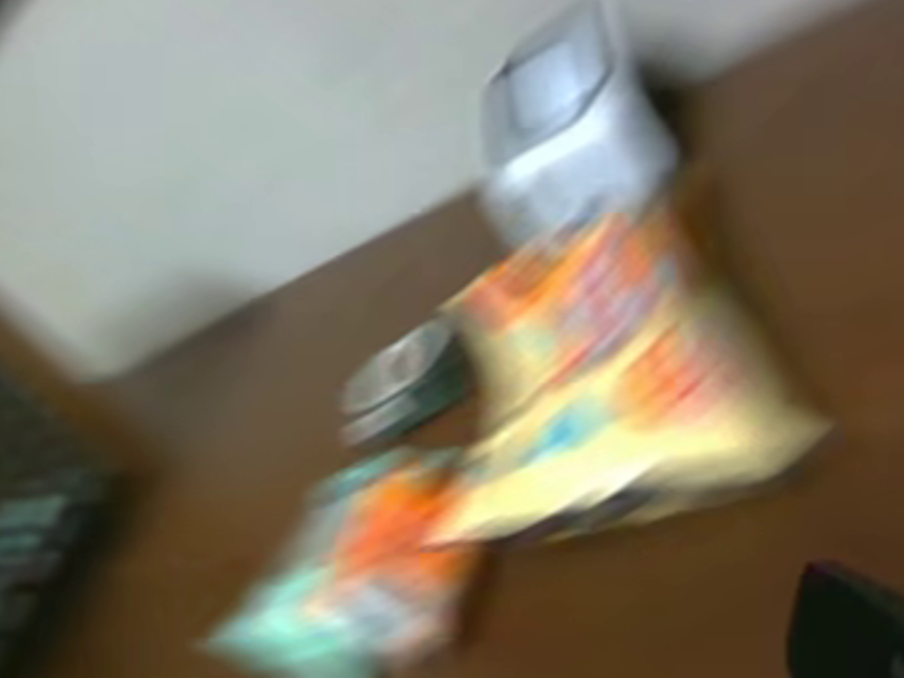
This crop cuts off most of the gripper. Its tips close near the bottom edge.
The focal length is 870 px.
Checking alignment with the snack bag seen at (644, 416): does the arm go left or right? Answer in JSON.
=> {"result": "right"}
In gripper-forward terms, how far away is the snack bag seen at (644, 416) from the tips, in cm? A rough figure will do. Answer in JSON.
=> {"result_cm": 19}
